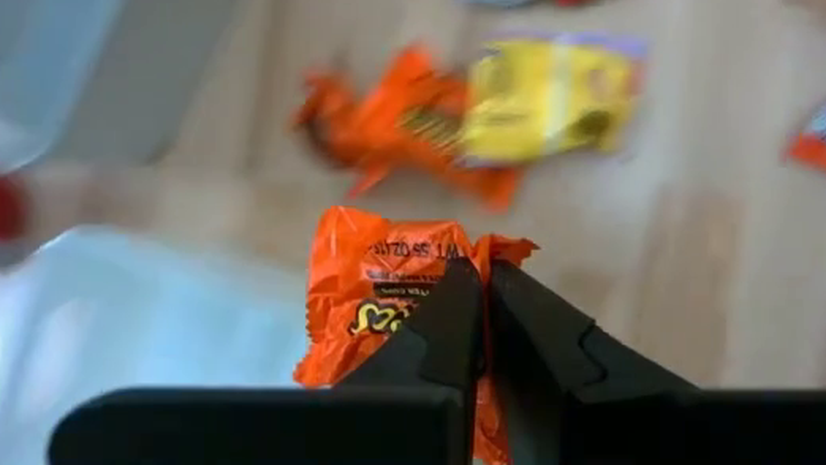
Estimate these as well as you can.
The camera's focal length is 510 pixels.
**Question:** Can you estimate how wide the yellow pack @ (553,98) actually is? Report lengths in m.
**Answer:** 0.081

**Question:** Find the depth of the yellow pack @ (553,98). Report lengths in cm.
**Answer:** 23.8

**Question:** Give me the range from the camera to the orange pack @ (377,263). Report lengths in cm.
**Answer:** 10.7

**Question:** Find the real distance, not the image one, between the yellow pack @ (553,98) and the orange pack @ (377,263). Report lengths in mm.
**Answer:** 158

